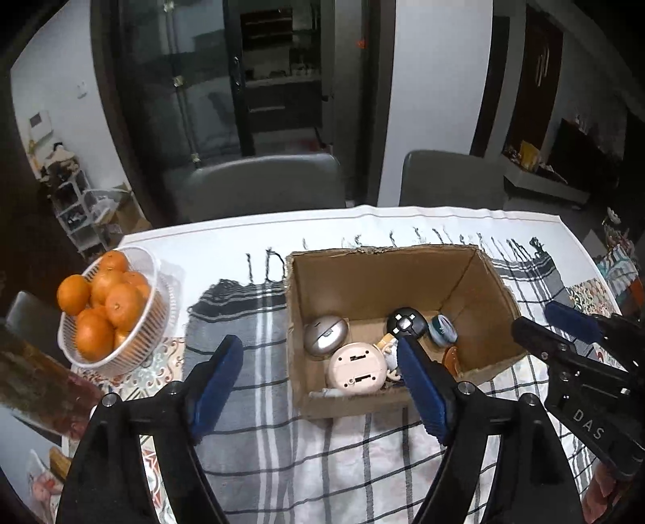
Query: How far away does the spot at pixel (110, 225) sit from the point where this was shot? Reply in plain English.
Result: Roughly 1085 millimetres from the viewpoint.
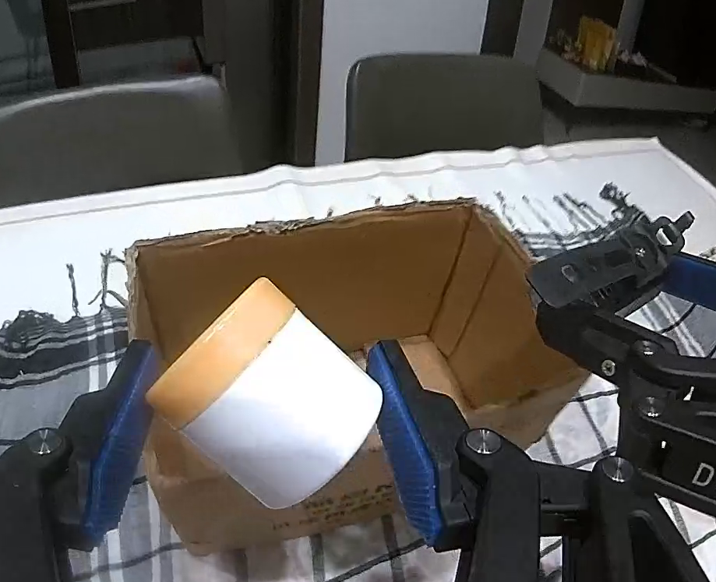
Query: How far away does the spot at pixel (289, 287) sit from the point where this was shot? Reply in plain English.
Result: Roughly 310 millimetres from the viewpoint.
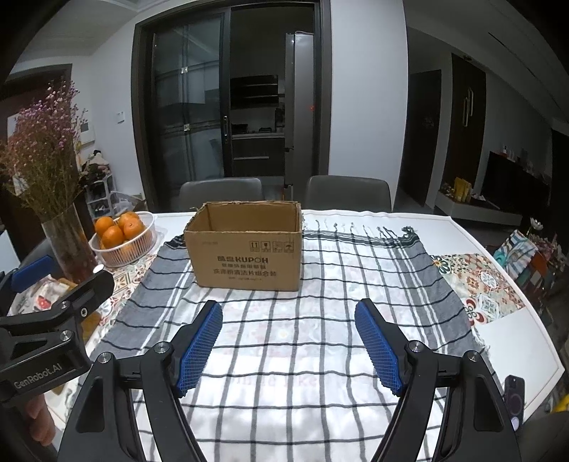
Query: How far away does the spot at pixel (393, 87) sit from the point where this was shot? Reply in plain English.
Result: Roughly 1140 millimetres from the viewpoint.
